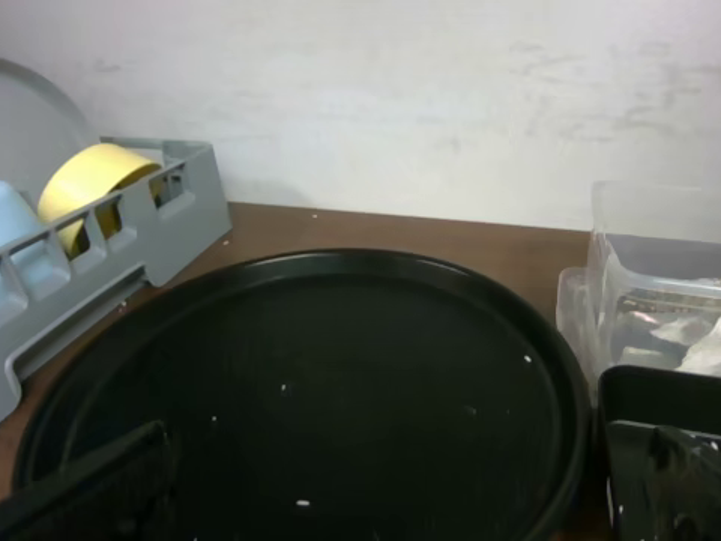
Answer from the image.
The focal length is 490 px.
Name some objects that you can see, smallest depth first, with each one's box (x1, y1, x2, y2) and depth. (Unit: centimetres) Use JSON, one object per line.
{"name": "black round tray", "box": [14, 249, 590, 541], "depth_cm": 34.7}
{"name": "yellow cup", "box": [38, 143, 159, 255], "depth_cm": 42.8}

